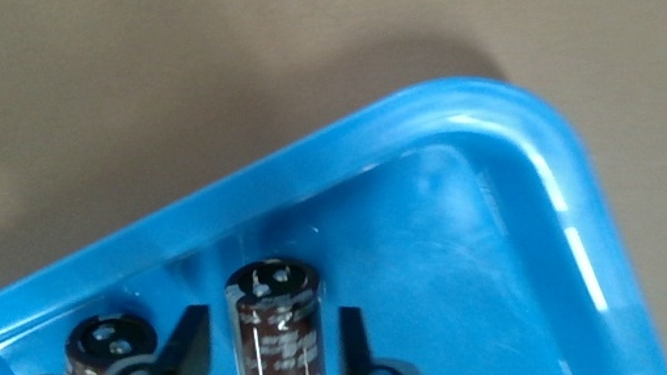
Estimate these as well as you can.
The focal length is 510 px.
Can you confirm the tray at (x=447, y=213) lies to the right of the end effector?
yes
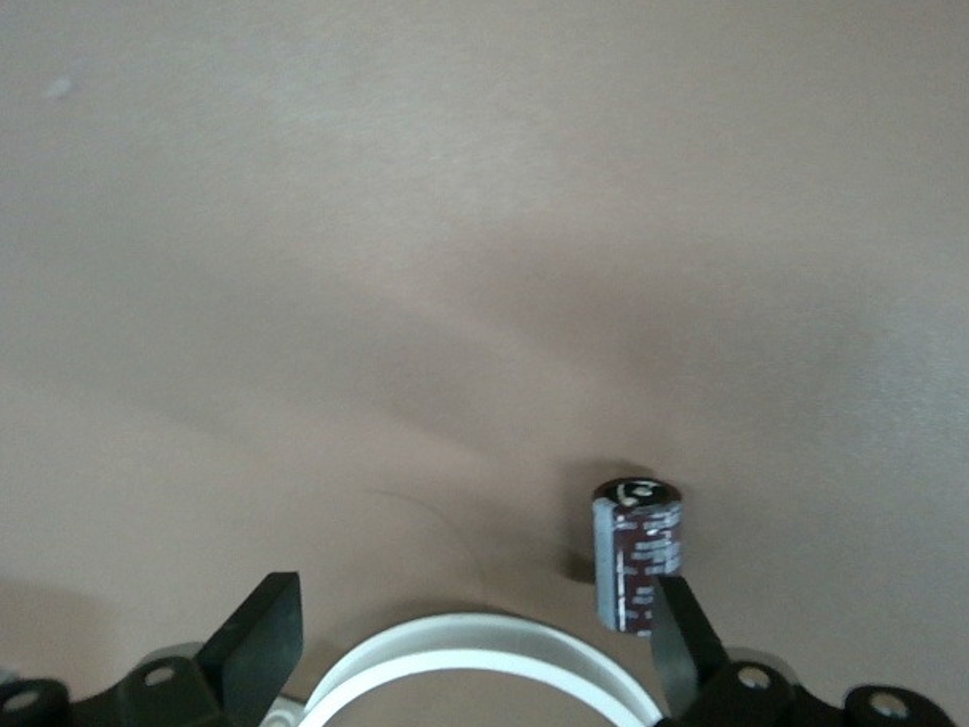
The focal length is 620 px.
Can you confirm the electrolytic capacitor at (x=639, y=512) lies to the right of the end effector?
yes
